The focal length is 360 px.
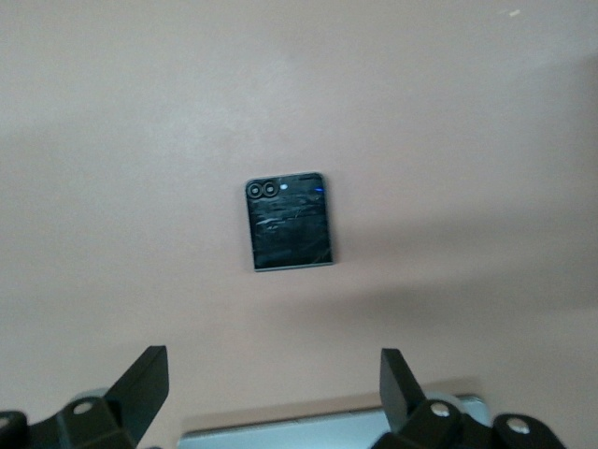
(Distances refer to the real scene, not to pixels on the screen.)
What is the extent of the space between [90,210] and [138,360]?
260 millimetres

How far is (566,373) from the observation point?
1.101ft

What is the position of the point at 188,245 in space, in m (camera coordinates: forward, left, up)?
(0.342, 0.107, -0.019)

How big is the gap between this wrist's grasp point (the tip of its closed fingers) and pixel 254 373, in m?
0.212

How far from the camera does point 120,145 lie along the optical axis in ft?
1.095

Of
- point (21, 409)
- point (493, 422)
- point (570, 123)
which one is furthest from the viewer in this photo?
point (21, 409)

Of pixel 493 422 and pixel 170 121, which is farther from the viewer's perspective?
pixel 170 121

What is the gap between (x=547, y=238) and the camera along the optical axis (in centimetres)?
32.1

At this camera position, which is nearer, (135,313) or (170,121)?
(170,121)

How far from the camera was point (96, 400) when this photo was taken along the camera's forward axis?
11.0 centimetres

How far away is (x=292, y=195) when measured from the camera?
0.318 metres

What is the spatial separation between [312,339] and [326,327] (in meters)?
0.018

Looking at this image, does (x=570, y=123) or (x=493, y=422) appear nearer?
(x=493, y=422)

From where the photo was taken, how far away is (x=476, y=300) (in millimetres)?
332

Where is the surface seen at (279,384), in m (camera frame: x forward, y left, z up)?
(0.354, 0.021, -0.156)

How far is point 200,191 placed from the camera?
335mm

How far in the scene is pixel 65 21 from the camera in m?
0.323

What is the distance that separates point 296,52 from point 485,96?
167 millimetres

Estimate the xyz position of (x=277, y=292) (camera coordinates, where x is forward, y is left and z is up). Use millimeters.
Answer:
(343, 22, -63)

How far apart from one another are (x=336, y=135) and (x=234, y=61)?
111 millimetres

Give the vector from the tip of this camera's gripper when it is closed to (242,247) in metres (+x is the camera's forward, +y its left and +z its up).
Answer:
(0.176, 0.044, 0.040)

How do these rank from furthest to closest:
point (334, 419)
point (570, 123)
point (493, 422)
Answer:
point (334, 419), point (570, 123), point (493, 422)

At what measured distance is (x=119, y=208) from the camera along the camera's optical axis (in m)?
0.341

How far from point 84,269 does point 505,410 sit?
43.0 cm

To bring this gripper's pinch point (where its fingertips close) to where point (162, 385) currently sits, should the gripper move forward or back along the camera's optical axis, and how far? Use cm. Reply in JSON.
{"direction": "back", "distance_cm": 1.9}

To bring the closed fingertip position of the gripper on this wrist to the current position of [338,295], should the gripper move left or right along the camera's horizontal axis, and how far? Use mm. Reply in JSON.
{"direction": "right", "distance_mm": 46}

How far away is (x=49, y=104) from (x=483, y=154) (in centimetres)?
39.7
